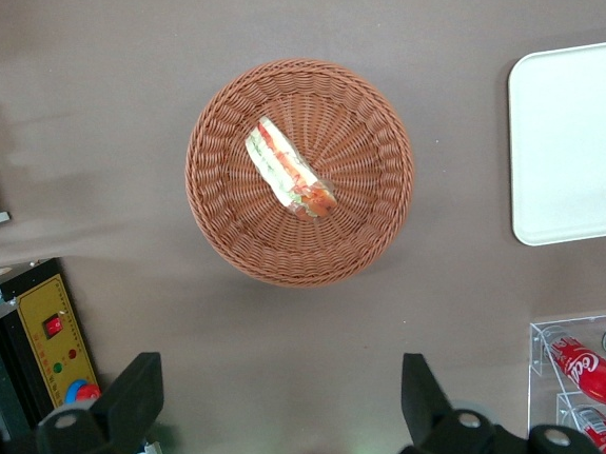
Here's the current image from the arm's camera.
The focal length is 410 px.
**Question:** Estimate the distance between the camera and the point at column 524, row 377. (Unit: centimeters) Roughly is fine. Leave out the unit.
**Answer:** 64

**Question:** Estimate the distance between the camera and the point at column 604, row 92. (Unit: centimeters) Roughly is fine. Leave out the unit.
**Answer:** 54

**Question:** Estimate the distance between the camera and the point at column 509, row 316. (Unit: centimeters) Roughly is fine. Leave out the unit.
**Answer:** 62

**Question:** Estimate the distance between the camera and the point at column 451, row 212. (Unit: centimeters) Roughly is fine. Leave out the unit.
**Answer:** 58

**Question:** Estimate the distance between the camera and the point at column 403, row 104. (Unit: centimeters) Roughly is fine. Leave out the unit.
**Answer:** 55

**Question:** Estimate the distance between the camera and the point at column 304, row 303. (Unit: centimeters) Roughly is fine. Leave out the unit.
**Answer:** 62

**Question:** Quick one: depth of the point at column 42, row 197? (Unit: centimeters) Roughly is fine. Leave out the unit.
**Answer:** 60

